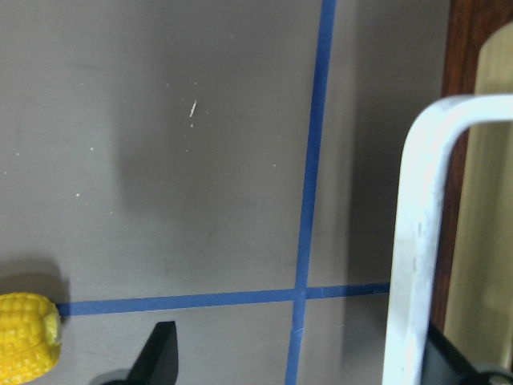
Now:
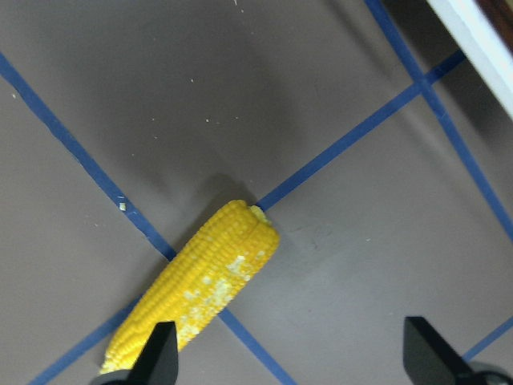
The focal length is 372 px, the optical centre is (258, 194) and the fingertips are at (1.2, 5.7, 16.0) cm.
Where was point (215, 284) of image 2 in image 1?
out of view
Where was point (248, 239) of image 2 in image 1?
[11, 358]
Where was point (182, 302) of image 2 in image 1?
out of view
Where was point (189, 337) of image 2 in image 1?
out of view
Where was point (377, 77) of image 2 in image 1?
[268, 264]
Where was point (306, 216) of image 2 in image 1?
[108, 345]
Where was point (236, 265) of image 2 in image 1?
out of view
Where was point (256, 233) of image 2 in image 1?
[25, 356]
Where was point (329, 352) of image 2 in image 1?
out of view
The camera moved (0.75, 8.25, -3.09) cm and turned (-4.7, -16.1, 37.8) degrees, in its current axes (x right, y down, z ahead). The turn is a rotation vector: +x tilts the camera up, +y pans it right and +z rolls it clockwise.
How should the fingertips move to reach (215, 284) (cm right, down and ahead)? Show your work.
Match in image 1: out of view, so can't triangulate
Depth by eye ≈ 25.4 cm
Right of the camera = (x - centre x) * depth / focal length = (215 - 258) * 25.4 / 372 = -2.9 cm
Down from the camera = (y - centre y) * depth / focal length = (284 - 194) * 25.4 / 372 = 6.1 cm
Offset = (right, down, depth) - fingertips = (-2.9, 6.1, 25.4) - (1.2, 5.7, 16.0) = (-4.1, 0.4, 9.4) cm
If I closed now, would that point be between the fingertips? no
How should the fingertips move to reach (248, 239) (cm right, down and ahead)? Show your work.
Match in image 1: (11, 358)
Lens distortion: small
Without the rotation = (11, 358) rotated by (4.7, 16.1, -37.8) degrees = (259, 382)
Parallax in y = 382 - 239 = 143 px
Pixels from centre = 382 - 194 = 188 px
Depth = (focal length * move down - pixels from centre * move ahead) / parallax = (372 * 8.25 - 188 * (-3.09)) / 143 = (3069 - (-580.92)) / 143 = 3649.92 / 143 = 25.5 cm
Right of the camera = (x - centre x) * depth / focal length = (248 - 258) * 25.5 / 372 = -0.7 cm
Down from the camera = (y - centre y) * depth / focal length = (239 - 194) * 25.5 / 372 = 3.1 cm
Offset = (right, down, depth) - fingertips = (-0.7, 3.1, 25.5) - (1.2, 5.7, 16.0) = (-1.9, -2.6, 9.5) cm
If I closed now, would that point be between the fingertips? no
